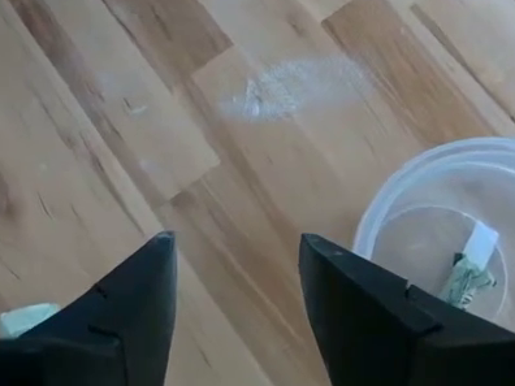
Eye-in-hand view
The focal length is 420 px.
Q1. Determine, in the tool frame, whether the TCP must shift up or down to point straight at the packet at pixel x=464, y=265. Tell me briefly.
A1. The gripper should go down.

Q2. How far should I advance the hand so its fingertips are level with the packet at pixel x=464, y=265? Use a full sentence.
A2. Along the gripper's pointing direction, the packet at pixel x=464, y=265 lies ahead of the fingertips by 77 millimeters.

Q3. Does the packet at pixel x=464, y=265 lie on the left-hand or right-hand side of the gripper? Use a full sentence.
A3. To center on the packet at pixel x=464, y=265, the arm must translate right.

